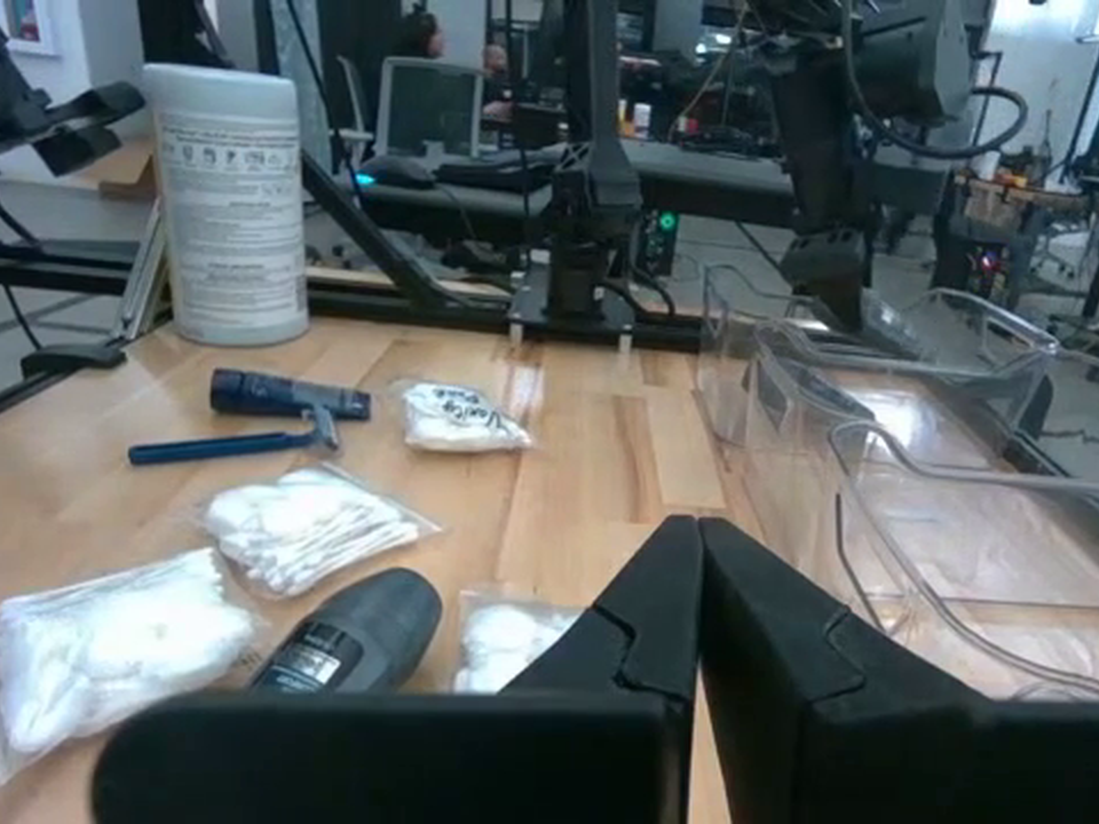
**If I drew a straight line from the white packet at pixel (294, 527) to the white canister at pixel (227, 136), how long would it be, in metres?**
0.356 m.

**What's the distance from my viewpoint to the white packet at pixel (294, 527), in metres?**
0.362 m.

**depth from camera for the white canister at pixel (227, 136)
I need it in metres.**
0.554 m.

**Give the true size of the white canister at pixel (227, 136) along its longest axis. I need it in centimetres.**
20.9 cm.

